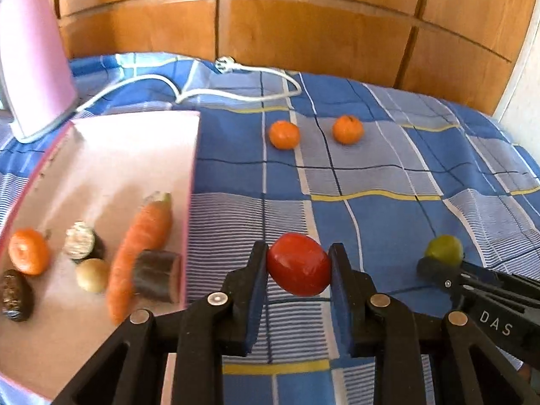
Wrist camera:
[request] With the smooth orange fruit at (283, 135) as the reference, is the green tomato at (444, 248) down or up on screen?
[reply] Down
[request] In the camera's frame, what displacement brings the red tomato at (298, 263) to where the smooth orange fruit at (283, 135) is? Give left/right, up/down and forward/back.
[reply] Left: 15 mm, then up: 86 mm, then forward: 182 mm
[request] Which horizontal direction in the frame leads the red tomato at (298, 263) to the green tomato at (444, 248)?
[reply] Right
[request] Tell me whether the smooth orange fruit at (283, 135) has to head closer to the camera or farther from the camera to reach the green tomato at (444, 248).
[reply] Closer
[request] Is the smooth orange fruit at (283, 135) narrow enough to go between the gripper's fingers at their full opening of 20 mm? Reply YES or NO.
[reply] NO
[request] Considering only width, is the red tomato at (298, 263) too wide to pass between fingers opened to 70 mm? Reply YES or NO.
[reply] NO
